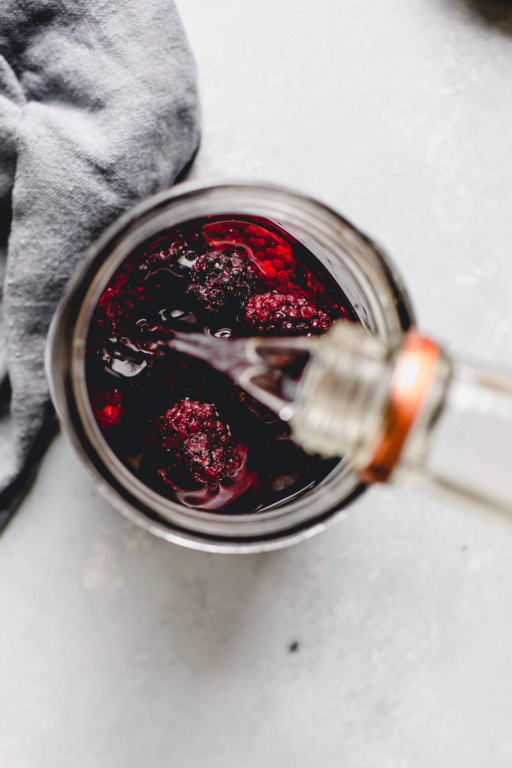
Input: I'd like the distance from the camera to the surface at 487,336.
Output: Roughly 310 mm.
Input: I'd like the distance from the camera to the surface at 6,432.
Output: Roughly 294 mm.
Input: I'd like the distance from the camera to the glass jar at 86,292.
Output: Roughly 216 mm.
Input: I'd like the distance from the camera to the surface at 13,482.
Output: Roughly 290 mm.
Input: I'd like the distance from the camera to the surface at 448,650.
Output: Roughly 306 mm.
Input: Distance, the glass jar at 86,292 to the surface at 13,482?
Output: Roughly 97 mm in a straight line.
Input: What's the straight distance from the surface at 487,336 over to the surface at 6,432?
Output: Best guess: 158 mm.
